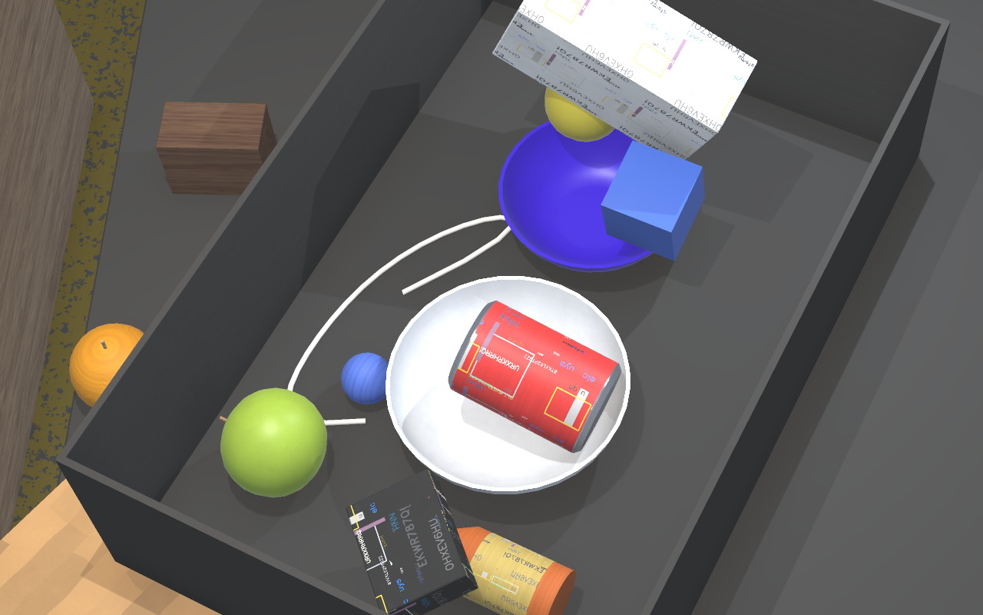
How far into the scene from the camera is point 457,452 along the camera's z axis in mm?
1386

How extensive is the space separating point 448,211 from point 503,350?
0.222 m

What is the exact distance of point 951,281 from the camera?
1452 mm

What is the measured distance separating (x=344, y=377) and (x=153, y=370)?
6.45 inches

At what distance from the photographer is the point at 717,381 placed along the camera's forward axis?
141.3 centimetres

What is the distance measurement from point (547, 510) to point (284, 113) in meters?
0.440

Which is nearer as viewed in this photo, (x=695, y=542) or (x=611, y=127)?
(x=695, y=542)

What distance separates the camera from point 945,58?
156.6 centimetres

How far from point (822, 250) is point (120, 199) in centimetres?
58.2

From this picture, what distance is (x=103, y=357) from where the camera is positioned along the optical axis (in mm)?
1387

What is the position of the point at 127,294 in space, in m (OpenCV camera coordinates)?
(-0.295, -0.011, 1.493)

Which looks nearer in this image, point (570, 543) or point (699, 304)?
point (570, 543)

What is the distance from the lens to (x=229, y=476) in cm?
139.7

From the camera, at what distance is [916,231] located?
1479mm

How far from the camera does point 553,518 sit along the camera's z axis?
1.363 m

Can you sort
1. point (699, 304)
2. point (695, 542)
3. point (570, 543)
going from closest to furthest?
1. point (695, 542)
2. point (570, 543)
3. point (699, 304)

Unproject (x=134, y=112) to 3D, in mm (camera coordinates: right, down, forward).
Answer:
(-308, -168, 1588)
